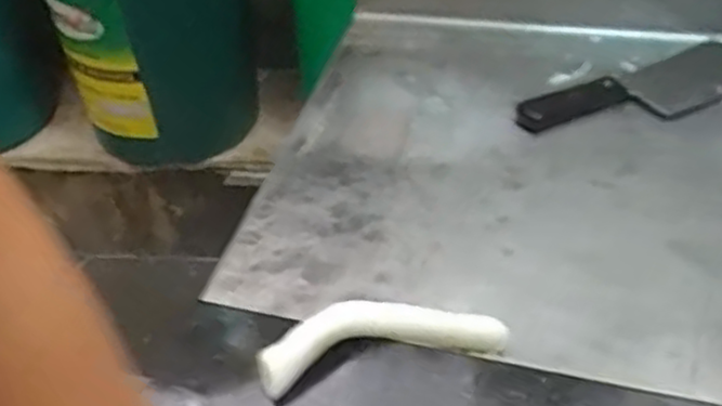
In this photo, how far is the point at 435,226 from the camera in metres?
0.686

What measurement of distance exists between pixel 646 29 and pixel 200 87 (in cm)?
95.0

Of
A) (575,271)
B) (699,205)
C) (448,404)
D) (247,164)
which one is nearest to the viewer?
(448,404)

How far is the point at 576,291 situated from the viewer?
2.092 ft

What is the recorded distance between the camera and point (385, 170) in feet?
2.507

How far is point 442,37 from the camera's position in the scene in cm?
96.5

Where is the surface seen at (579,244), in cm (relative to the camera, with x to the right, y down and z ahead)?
(18.0, 3.4, 67.6)

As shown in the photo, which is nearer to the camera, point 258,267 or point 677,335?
point 677,335

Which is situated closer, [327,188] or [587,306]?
[587,306]

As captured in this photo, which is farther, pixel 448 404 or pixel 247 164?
pixel 247 164

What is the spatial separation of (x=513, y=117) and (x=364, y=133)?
0.149 m

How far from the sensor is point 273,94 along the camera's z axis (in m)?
1.948

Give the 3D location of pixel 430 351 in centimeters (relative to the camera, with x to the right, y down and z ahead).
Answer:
(4.8, 10.4, 56.6)

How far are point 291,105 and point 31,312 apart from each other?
5.666 ft

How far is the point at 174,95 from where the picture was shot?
166.3 cm

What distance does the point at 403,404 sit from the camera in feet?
1.738

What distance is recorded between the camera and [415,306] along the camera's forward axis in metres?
0.571

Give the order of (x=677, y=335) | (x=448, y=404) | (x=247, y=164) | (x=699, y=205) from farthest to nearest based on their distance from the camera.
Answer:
(x=247, y=164) → (x=699, y=205) → (x=677, y=335) → (x=448, y=404)

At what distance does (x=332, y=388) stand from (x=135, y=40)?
1.210 metres

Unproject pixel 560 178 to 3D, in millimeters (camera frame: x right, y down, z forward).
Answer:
(179, -22, 739)

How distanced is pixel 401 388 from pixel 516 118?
0.358 meters

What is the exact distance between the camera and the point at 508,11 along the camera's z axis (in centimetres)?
100.3

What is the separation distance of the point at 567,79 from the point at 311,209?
13.58 inches
